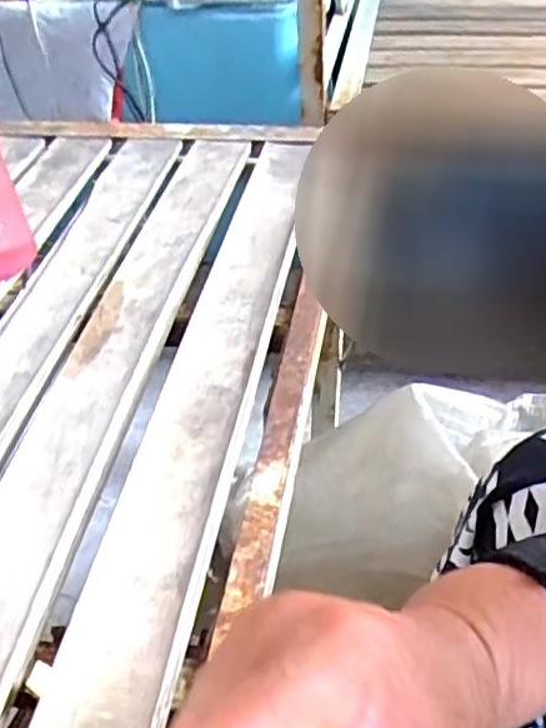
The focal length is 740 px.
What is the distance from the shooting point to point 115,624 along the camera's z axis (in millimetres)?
365

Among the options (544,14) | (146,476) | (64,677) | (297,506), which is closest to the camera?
(64,677)

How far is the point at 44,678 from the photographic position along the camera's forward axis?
34.4 cm

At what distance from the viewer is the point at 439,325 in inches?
44.37

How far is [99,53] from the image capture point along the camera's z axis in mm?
1144

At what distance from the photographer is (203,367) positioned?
510mm

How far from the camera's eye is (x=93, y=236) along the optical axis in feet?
2.115

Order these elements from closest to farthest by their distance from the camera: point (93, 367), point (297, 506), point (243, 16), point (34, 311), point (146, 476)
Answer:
point (146, 476) → point (93, 367) → point (34, 311) → point (297, 506) → point (243, 16)

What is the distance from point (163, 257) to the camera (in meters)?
0.597

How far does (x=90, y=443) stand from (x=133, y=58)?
837 millimetres

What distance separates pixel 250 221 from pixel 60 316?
0.183 metres

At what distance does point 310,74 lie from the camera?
2.934 feet

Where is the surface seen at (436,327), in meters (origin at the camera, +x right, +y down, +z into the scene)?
(0.253, -0.054, 1.128)

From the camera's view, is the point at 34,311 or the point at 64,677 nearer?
the point at 64,677

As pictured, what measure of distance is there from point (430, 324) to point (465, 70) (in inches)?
14.25

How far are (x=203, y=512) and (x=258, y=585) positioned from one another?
0.180ft

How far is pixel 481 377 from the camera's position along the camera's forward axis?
3.896ft

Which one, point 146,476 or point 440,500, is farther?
point 440,500

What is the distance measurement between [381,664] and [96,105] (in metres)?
1.160

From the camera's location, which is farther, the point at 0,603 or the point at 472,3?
the point at 472,3

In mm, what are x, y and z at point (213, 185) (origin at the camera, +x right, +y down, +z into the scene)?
(-53, -159, 680)

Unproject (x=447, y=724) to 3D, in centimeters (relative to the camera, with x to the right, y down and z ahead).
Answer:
(4.9, 10.0, 19.5)

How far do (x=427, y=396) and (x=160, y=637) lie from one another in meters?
0.350
